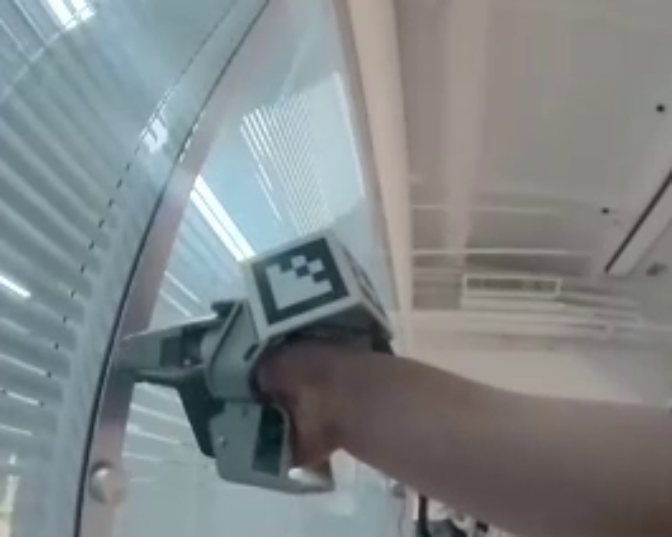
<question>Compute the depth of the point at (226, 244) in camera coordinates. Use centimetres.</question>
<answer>50.6 cm</answer>
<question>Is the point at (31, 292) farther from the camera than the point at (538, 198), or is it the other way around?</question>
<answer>The point at (538, 198)</answer>
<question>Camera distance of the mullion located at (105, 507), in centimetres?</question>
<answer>23.0 cm</answer>
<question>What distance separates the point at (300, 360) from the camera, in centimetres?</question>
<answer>22.7 cm</answer>
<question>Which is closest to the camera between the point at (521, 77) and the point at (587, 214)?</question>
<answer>The point at (521, 77)</answer>
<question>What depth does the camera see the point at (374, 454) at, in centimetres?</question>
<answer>19.9 cm</answer>
